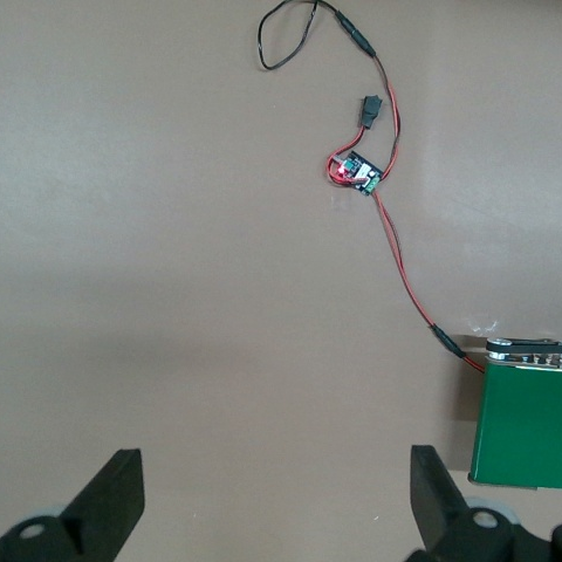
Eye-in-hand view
Depth-wise, along the approach, the small circuit board at (357, 170) lies in front of the fingers by 408 mm.
Relative to the gripper, the small circuit board at (357, 170) is on the right.
For the fingers to point right at the small circuit board at (357, 170), the wrist-cam view says move up.
